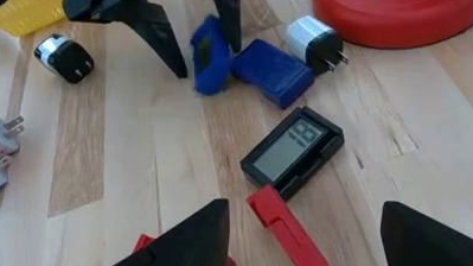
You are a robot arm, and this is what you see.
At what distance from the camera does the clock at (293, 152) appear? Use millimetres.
Somewhere near 250 millimetres.
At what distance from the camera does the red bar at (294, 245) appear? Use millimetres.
Somewhere near 193 millimetres.
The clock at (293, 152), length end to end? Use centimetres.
About 6.2 centimetres, I think.
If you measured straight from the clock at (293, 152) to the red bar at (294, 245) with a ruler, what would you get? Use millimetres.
Straight line: 73 millimetres.
